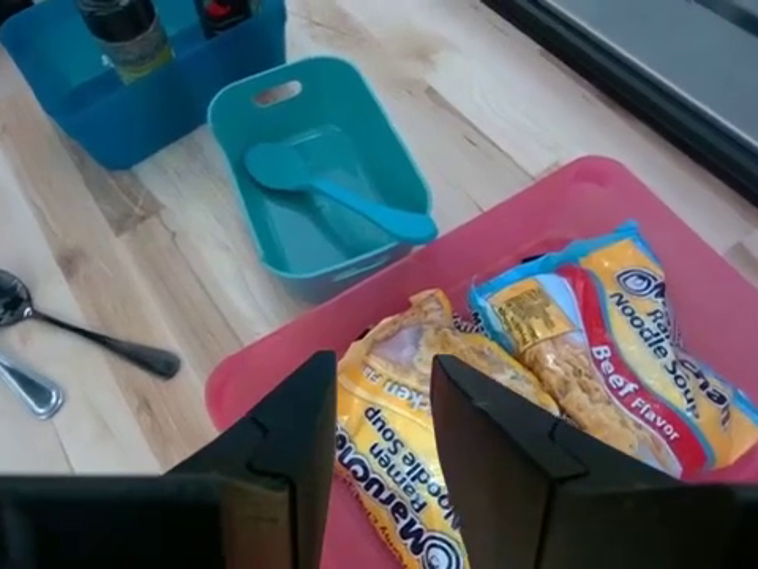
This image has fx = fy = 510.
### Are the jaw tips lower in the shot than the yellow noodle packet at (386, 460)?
No.

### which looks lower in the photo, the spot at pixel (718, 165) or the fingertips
The fingertips.

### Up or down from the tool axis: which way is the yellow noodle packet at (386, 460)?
Down.

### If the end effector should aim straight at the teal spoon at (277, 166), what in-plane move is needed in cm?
5.5 centimetres left, 0.7 centimetres up.

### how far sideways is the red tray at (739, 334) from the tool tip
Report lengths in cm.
19.2 centimetres right.

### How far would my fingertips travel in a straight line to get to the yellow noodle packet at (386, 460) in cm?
15.6 centimetres.

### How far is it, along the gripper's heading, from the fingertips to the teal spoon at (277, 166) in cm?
27.9 centimetres.

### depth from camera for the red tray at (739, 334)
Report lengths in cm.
25.7 centimetres.

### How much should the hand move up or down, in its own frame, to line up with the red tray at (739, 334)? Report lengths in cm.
5.7 centimetres down.

